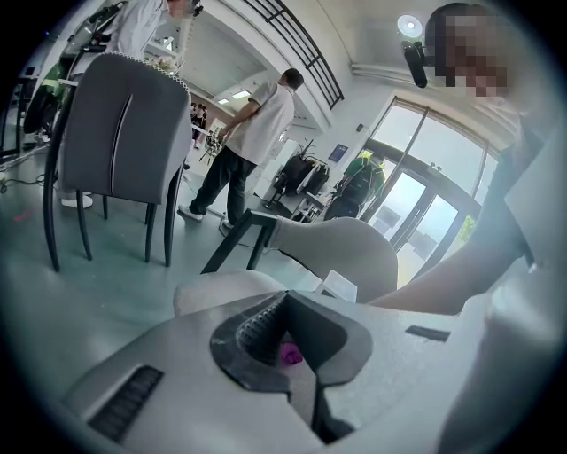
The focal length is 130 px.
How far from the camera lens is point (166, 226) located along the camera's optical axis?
526 mm

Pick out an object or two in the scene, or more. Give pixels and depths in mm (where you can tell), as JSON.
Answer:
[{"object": "seat", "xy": [221, 288], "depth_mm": 293}, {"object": "purple cloth", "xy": [290, 355]}]

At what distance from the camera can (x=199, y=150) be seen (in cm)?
403.1

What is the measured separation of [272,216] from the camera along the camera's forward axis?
376 millimetres

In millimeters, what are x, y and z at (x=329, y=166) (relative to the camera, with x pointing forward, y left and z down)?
(2793, -1010, -1319)

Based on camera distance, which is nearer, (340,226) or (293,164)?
(340,226)

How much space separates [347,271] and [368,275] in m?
0.072

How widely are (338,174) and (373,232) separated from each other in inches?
105.01

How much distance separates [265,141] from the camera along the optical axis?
95.3cm

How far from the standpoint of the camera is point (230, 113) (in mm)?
4237

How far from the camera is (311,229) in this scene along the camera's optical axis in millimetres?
450

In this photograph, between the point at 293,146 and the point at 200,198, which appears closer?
the point at 200,198

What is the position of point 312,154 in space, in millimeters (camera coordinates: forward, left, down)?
(3078, -699, -1746)

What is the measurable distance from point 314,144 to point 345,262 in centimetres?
357.0

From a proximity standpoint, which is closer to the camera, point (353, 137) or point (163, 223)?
point (163, 223)

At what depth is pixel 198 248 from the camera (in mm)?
879

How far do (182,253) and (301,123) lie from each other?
171.07 inches

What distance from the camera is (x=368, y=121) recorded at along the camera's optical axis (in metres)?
2.354
